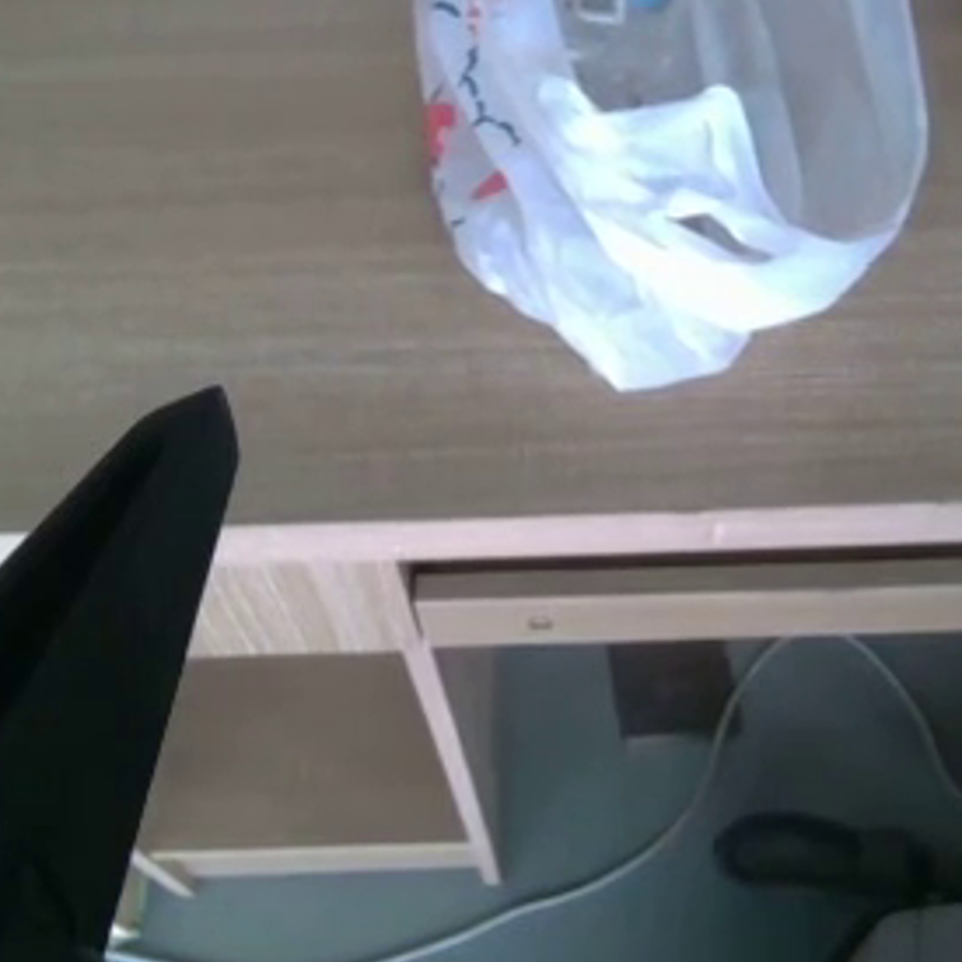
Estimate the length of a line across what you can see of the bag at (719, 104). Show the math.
True size ≈ 20.6 cm
Edge pixels: (428, 104), (925, 104)
Size in pixels = 925 - 428 = 497 px
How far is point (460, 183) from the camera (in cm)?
46.0
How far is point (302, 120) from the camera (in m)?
0.52
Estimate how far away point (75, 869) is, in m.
0.09
